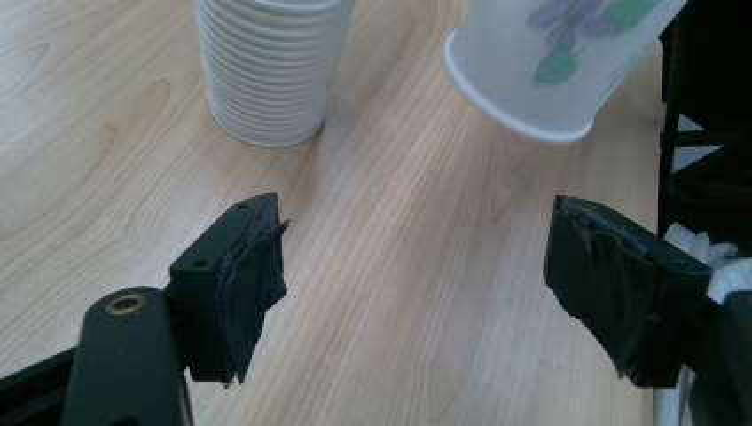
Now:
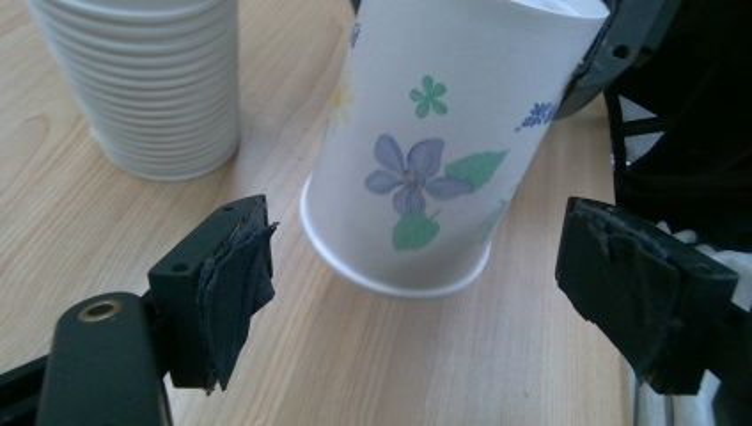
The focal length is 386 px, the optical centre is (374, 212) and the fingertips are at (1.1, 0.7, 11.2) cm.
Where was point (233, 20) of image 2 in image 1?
[347, 18]
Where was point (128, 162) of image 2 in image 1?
[236, 127]
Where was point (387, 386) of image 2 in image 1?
[442, 342]
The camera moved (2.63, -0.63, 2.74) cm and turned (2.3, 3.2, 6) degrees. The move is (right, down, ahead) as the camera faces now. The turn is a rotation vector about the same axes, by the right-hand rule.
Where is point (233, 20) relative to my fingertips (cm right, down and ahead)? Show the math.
Same point in image 1: (347, 18)
Lens distortion: small
Corrected for the turn = (347, 18) rotated by (-2.3, -3.2, -6) degrees = (307, 41)
Disparity in x = 307 − 233 = 74 px
Pixels from centre = 307 − 374 = -67 px
Depth = (focal length × move right − pixels from centre × move ahead) / disparity = (386 × 2.63 − (-67) × 2.74) / 74 = (1015.18 − (-183.58)) / 74 = 1198.76 / 74 = 16.2 cm
Right of the camera = (x − centre x) × depth / focal length = (233 − 374) × 16.2 / 386 = -5.9 cm
Down from the camera = (y − centre y) × depth / focal length = (20 − 212) × 16.2 / 386 = -8.1 cm
From the fingertips = (right, down, depth) − fingertips = (-5.9, -8.1, 16.2) − (1.1, 0.7, 11.2) = (-7.0, -8.8, 5.0) cm
Between the fingers? no
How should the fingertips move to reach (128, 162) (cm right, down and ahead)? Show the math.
Same point in image 1: (236, 127)
Lens distortion: small
Corrected for the turn = (236, 127) rotated by (-2.3, -3.2, -6) degrees = (205, 158)
Disparity in x = 205 − 128 = 77 px
Pixels from centre = 205 − 374 = -169 px
Depth = (focal length × move right − pixels from centre × move ahead) / disparity = (386 × 2.63 − (-169) × 2.74) / 77 = (1015.18 − (-463.06)) / 77 = 1478.24 / 77 = 19.2 cm
Right of the camera ≈ -12.4 cm
Down from the camera ≈ -2.5 cm
From the fingertips = (right, down, depth) − fingertips = (-12.4, -2.5, 19.2) − (1.1, 0.7, 11.2) = (-13.5, -3.2, 8.0) cm
Between the fingers? no
